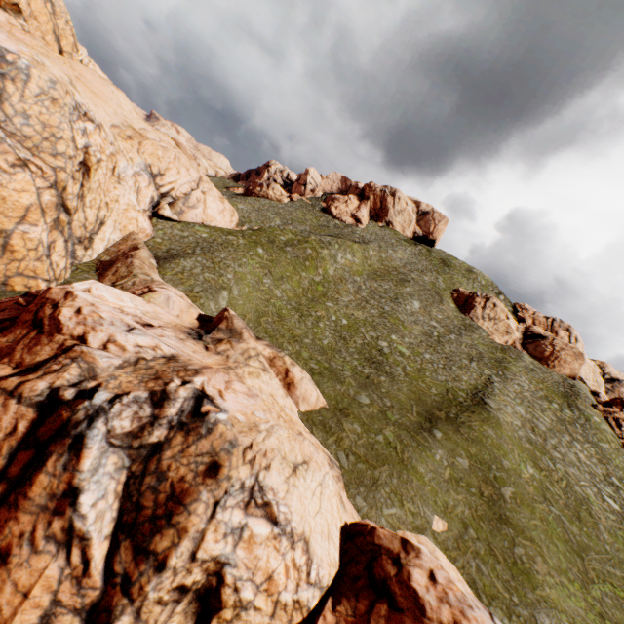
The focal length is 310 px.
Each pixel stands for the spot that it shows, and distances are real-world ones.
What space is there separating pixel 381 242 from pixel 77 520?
73.3 meters

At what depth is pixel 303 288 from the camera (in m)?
42.2

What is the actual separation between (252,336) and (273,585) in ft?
56.2

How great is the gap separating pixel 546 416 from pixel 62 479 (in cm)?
4495

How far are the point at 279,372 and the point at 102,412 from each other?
47.1 ft

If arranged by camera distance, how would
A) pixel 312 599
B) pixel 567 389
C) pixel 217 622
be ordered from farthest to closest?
1. pixel 567 389
2. pixel 312 599
3. pixel 217 622

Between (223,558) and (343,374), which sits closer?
(223,558)

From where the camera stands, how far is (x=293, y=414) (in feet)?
70.0

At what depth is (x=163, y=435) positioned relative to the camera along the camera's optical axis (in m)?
11.0

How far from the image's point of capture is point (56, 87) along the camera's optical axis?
67.3 feet

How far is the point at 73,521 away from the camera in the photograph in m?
8.70

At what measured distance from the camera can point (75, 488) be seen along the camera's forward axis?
355 inches

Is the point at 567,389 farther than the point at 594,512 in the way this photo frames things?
Yes

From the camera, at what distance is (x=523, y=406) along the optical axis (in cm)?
3641

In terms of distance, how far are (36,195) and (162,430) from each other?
1993 centimetres

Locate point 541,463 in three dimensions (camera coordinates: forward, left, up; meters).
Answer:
(28.06, -20.65, -13.64)

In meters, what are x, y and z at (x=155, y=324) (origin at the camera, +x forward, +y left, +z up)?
(20.75, 10.41, -0.81)

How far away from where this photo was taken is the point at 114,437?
33.4ft

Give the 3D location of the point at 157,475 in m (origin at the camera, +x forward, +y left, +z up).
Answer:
(10.20, 5.05, -5.34)

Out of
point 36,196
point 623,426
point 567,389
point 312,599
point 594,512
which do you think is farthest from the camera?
point 567,389

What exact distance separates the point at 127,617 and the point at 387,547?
841 centimetres

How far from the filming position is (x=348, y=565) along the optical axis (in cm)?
1152
